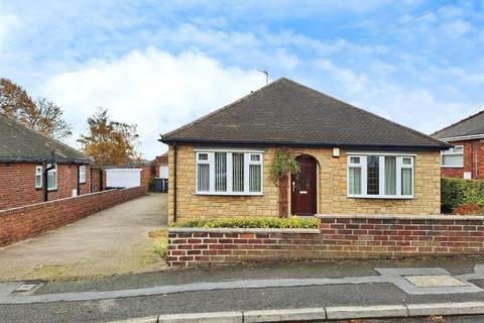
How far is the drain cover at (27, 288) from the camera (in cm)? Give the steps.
Edge pixels: (14, 290), (37, 284)
Actual span ≈ 36.1 cm
Apparent span = √((37 − 14)² + (290 − 284)²) = 24 px
Focal length ≈ 360 px
Depth = focal length × actual span / apparent span = 360 × 36.1 / 24 = 541.5 cm
